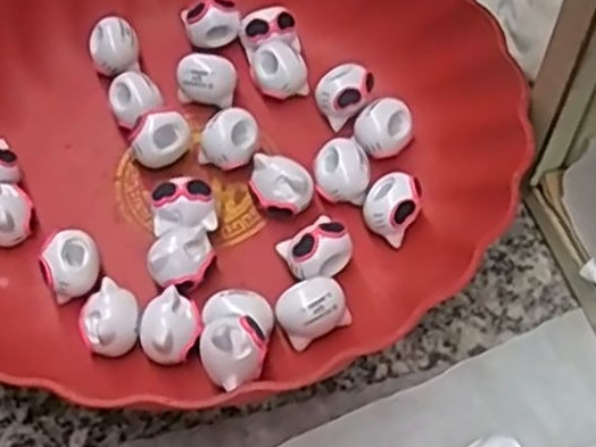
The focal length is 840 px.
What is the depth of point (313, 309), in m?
0.304
